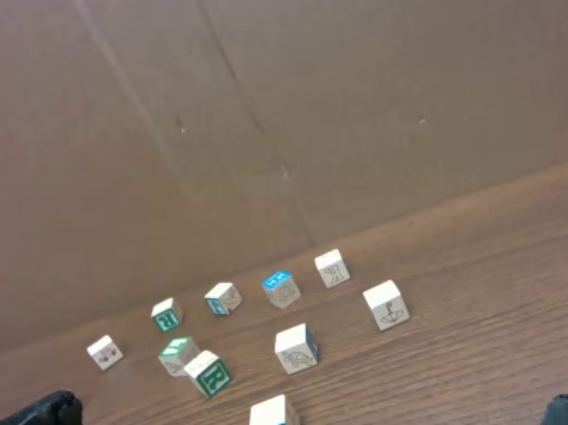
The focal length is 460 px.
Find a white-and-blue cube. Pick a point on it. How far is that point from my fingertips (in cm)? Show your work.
Where the fingertips would meet: pixel (323, 419), depth ≈ 9.5 cm
White-and-blue cube: pixel (282, 293), depth ≈ 52.9 cm
Forward = object depth − fingertip depth = 52.9 − 9.5 = 43.4 cm
Right of the fingertips ≈ -4.8 cm
Down from the fingertips ≈ 1.3 cm
Total distance = √(forward² + right² + down²) = √(43.4² + (-4.8)² + 1.3²) = 43.7 cm
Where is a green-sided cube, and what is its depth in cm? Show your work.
Position in the image: (179, 352)
Edge pixels: (168, 369), (192, 341)
Size in the image = √((192 − 168)² + (369 − 341)²) = 37 px
True size ≈ 3.9 cm
Depth = focal length × true size ÷ size in the image = 460 × 3.9 ÷ 37 = 48.5 cm
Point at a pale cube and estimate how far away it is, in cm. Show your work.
Position in the image: (295, 344)
Edge pixels: (288, 330), (304, 369)
Size in the image = √((304 − 288)² + (369 − 330)²) = 42 px
True size ≈ 3.8 cm
Depth = focal length × true size ÷ size in the image = 460 × 3.8 ÷ 42 = 41.6 cm
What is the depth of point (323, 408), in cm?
36.6
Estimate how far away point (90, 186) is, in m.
0.662
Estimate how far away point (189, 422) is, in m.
0.422
